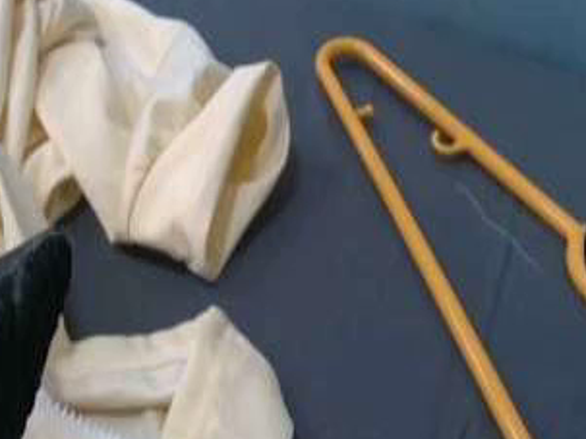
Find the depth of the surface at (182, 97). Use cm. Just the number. 38.0
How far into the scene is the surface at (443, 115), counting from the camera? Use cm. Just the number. 43.3
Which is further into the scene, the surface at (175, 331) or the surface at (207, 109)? surface at (207, 109)
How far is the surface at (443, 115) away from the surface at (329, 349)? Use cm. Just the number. 17.0
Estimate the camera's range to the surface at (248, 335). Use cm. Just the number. 33.0
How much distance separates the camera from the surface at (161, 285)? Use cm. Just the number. 34.5
